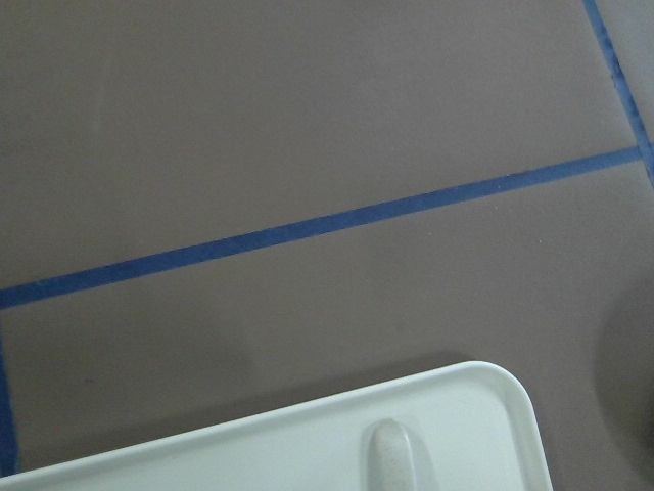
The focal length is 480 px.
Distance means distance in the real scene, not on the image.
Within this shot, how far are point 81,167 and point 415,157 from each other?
0.561ft

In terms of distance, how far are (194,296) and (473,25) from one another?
21.7 centimetres

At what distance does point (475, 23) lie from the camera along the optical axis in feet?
0.898

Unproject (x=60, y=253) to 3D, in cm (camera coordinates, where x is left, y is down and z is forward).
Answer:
(12.8, 0.2, 22.8)

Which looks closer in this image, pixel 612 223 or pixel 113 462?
pixel 113 462

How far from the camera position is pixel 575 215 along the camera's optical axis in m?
0.266

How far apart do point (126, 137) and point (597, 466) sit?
298 mm

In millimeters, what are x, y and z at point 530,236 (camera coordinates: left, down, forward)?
(-112, -6, 261)

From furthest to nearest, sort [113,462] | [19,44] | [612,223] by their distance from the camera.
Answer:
1. [612,223]
2. [19,44]
3. [113,462]

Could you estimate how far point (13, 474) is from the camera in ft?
0.699

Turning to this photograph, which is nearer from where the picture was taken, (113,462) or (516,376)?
(113,462)

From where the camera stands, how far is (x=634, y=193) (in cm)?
27.3

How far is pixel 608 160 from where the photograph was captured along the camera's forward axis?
0.275 meters

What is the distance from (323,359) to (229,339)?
0.047 meters

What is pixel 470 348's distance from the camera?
24.8 centimetres

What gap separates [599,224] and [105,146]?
10.56 inches

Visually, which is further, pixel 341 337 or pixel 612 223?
pixel 612 223

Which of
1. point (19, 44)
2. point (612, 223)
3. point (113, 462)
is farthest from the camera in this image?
point (612, 223)

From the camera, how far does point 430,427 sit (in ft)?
0.777

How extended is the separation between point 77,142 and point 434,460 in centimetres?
23.6

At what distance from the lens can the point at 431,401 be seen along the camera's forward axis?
24.0 centimetres

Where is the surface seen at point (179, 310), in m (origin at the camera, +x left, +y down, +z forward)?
(0.072, 0.030, 0.231)

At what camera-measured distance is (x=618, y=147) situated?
27.6 cm
